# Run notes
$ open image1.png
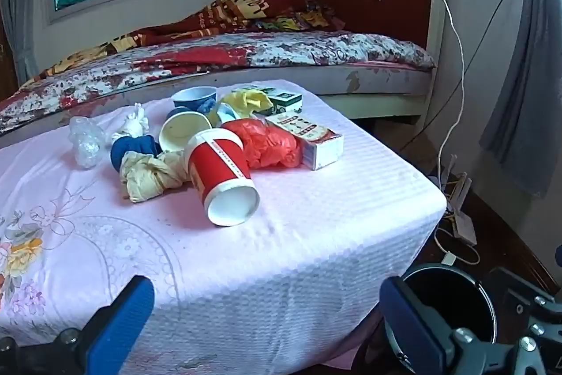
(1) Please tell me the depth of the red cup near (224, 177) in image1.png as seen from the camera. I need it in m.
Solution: 0.231 metres
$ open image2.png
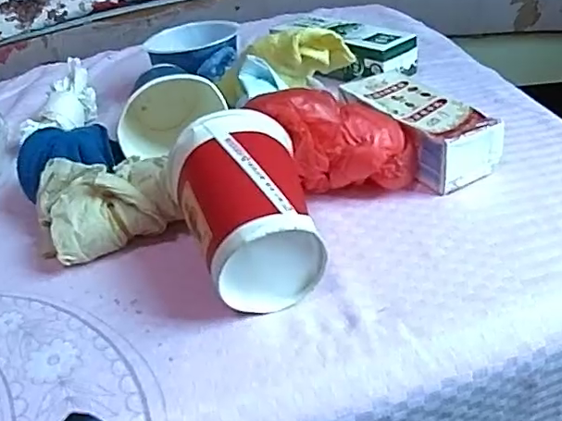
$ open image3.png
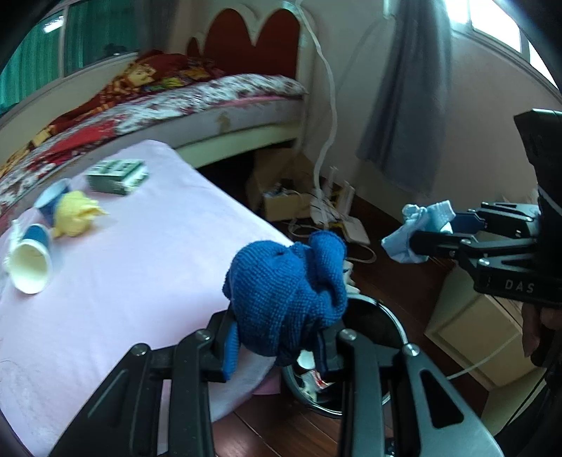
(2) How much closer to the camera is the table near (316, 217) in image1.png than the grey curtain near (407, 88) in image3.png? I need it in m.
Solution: 0.160 metres
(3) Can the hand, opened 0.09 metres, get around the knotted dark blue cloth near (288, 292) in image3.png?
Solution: Yes
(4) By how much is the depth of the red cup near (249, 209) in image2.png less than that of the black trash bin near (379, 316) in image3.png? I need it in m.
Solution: 0.146 metres
